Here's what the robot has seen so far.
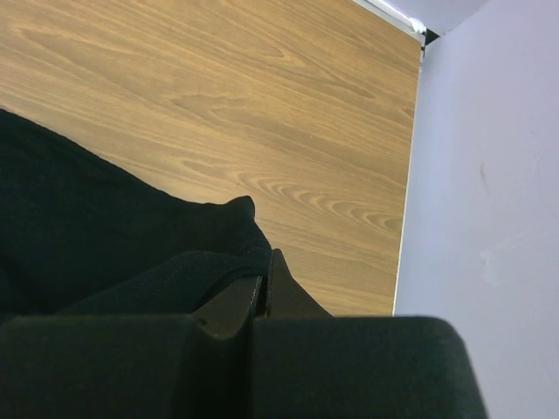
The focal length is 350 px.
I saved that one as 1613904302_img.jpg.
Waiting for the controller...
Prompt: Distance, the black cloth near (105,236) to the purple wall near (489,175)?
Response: ~42.4 cm

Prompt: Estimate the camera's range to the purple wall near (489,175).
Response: ~41.1 cm

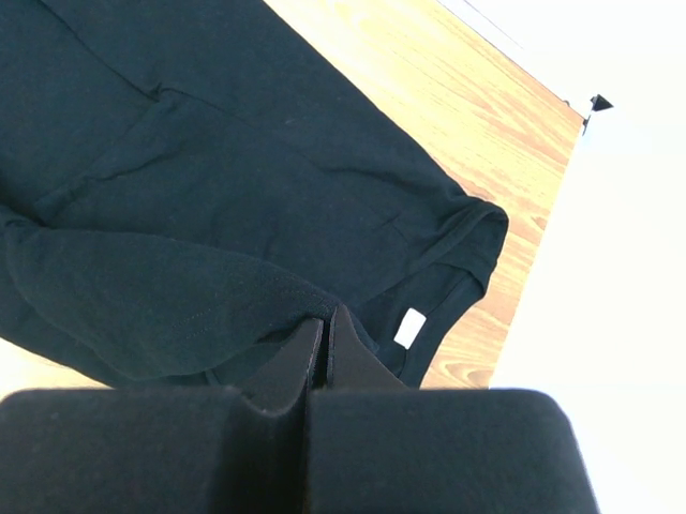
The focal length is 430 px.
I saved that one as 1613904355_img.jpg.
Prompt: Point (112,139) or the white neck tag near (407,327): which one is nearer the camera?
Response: Point (112,139)

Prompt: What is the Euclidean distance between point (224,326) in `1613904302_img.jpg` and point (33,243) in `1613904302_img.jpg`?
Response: ~27.9 cm

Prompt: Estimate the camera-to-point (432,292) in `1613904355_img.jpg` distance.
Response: ~36.5 cm

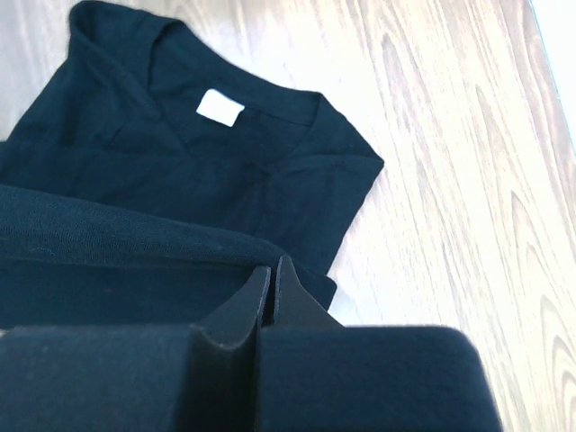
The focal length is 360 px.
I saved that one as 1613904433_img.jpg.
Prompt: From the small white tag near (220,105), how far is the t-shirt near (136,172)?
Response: ~8.8 cm

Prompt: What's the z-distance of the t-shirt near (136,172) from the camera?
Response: ~28.5 cm

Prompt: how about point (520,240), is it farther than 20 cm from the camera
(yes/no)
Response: Yes

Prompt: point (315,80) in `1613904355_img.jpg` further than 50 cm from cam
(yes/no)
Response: No

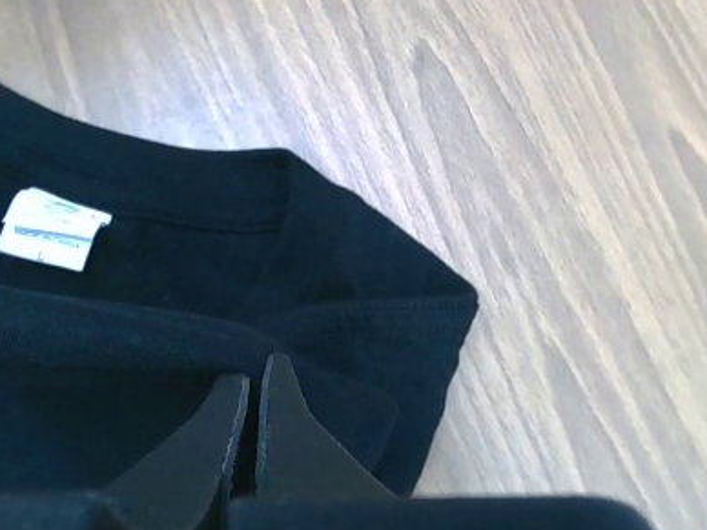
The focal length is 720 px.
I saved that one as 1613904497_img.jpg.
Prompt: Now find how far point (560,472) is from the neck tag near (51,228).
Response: ~18.4 cm

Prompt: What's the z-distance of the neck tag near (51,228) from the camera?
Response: ~23.4 cm

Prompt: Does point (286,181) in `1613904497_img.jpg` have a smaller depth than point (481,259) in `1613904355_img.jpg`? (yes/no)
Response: Yes

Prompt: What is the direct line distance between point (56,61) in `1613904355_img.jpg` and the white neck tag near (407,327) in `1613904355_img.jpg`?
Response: ~30.7 cm

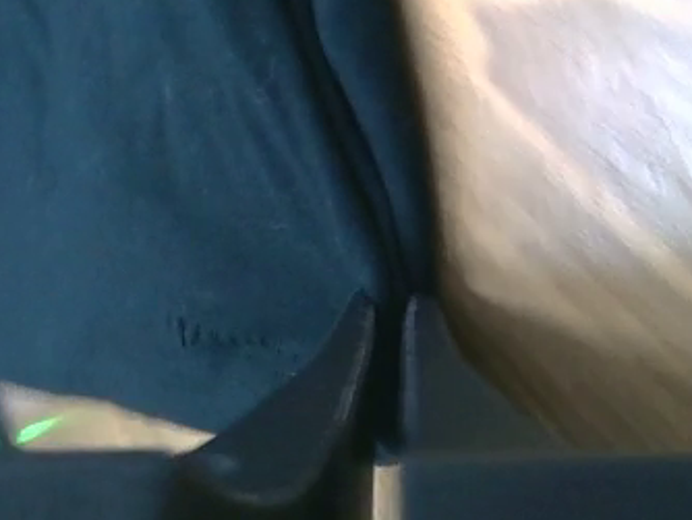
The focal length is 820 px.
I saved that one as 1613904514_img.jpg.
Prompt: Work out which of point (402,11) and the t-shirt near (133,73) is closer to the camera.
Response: Point (402,11)

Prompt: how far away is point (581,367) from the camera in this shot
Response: ~12.1 cm

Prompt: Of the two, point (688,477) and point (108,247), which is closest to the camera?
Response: Point (688,477)

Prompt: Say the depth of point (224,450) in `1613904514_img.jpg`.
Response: ~8.3 cm

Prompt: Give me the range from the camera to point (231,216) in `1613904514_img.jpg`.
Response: ~18.5 cm

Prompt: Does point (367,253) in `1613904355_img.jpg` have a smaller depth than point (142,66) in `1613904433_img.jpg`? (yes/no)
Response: No

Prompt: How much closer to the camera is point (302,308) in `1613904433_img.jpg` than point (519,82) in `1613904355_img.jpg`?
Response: 31.8 cm

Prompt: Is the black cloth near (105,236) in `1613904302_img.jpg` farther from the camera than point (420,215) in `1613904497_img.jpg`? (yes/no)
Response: Yes

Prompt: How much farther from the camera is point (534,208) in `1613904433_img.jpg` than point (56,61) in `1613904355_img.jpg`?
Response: 4.4 cm

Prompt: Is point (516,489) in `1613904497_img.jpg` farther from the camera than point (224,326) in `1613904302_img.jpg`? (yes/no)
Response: Yes

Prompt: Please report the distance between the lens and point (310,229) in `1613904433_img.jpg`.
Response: ~29.0 cm

